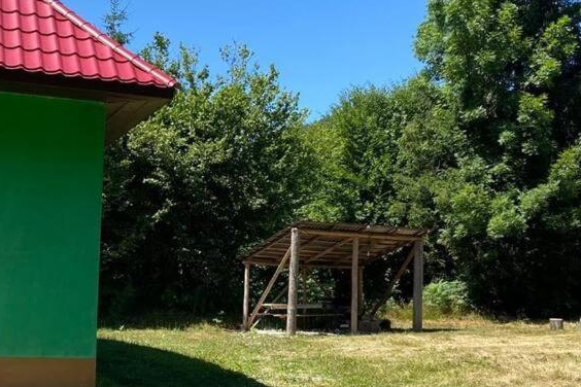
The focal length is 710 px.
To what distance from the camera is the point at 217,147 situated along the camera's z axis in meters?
21.6

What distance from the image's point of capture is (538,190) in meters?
22.0

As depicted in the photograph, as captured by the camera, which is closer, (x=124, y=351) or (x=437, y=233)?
(x=124, y=351)

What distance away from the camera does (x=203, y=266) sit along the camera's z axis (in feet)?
69.9

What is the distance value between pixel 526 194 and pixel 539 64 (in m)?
4.27

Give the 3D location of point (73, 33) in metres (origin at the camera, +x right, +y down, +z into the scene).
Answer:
(-2.26, -1.67, 7.26)

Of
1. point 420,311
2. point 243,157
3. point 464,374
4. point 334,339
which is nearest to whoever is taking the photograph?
point 464,374

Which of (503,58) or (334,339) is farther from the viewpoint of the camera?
(503,58)

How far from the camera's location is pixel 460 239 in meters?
23.6

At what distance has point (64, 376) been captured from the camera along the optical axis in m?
6.75

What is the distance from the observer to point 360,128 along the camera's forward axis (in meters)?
31.3

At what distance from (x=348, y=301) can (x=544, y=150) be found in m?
7.82

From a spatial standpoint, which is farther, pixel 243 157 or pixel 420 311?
pixel 243 157

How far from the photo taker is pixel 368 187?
29575mm

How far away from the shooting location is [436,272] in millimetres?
27090

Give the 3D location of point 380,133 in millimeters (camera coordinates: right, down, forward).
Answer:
(3771, -2549, 30928)

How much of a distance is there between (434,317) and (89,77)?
63.4ft

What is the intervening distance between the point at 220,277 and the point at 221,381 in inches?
518

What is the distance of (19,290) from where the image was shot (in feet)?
21.9

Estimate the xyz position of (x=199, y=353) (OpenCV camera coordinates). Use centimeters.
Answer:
(-153, 268, 1169)

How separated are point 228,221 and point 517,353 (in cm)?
1122

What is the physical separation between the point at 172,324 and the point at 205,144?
5.72m

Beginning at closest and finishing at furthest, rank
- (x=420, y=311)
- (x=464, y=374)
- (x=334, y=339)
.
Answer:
(x=464, y=374) → (x=334, y=339) → (x=420, y=311)
